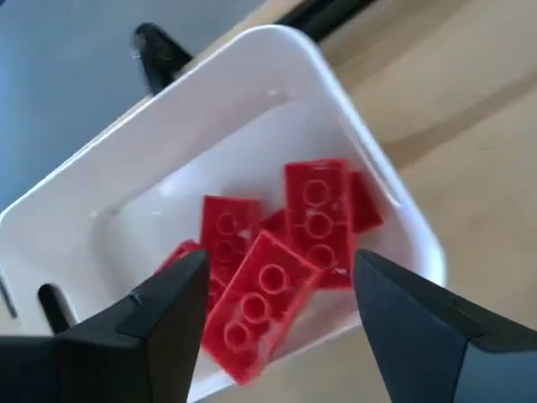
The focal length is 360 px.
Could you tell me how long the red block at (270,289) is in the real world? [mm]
60
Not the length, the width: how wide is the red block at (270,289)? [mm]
33
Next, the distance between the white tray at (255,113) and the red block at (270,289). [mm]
116
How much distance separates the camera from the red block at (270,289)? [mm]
163
